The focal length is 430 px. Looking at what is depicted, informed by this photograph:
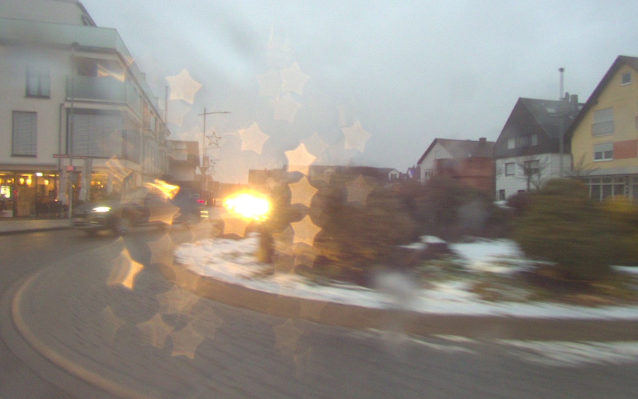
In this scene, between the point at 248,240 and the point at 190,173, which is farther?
the point at 190,173

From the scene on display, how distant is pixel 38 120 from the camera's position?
23.9 meters

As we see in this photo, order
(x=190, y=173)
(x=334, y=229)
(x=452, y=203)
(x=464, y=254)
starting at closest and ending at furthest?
(x=334, y=229)
(x=464, y=254)
(x=452, y=203)
(x=190, y=173)

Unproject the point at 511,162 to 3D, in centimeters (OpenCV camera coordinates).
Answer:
(2208, -414, 4872)

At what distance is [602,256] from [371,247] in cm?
298

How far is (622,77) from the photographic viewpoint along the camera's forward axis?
33.9 m

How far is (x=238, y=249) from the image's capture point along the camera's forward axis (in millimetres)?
8917

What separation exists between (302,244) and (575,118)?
3929cm

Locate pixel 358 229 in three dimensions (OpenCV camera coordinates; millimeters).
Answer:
(568, 420, 6235)

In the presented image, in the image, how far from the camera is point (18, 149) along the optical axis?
23.7 metres

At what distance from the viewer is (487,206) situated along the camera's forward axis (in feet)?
29.4

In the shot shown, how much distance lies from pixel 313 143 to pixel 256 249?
3.04m

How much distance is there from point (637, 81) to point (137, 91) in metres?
38.1

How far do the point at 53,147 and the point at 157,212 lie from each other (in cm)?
1328

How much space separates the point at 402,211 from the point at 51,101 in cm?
2425

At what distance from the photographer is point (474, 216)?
29.2 ft

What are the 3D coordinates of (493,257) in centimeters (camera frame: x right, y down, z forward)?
(274, 88, 673)

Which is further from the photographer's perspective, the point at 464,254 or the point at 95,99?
the point at 95,99

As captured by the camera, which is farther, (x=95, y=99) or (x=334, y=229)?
(x=95, y=99)

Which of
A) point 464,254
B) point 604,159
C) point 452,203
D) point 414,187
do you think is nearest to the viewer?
point 464,254

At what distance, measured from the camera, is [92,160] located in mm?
24360

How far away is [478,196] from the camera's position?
8997 millimetres

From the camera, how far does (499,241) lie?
889 cm
